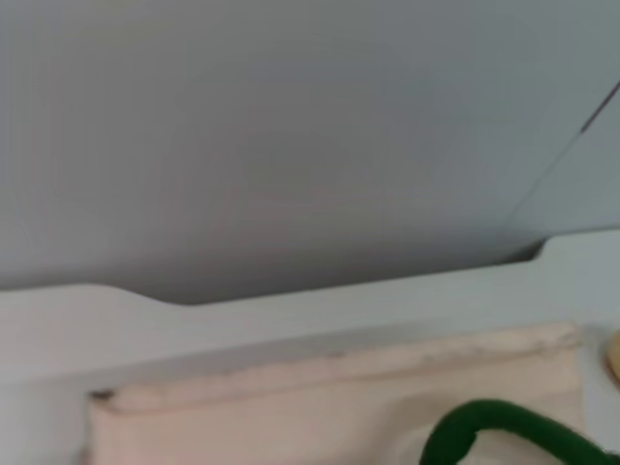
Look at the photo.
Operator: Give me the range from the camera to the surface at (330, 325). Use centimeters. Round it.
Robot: I'd estimate 43 cm.
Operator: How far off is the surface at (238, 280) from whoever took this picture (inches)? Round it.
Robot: About 19 in from the camera.
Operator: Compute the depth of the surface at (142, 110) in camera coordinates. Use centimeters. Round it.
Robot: Looks like 33 cm.
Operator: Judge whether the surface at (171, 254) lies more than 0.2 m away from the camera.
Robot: yes
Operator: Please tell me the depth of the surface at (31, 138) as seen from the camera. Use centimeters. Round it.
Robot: Close to 33 cm.
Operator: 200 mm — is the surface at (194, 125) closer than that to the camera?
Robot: no
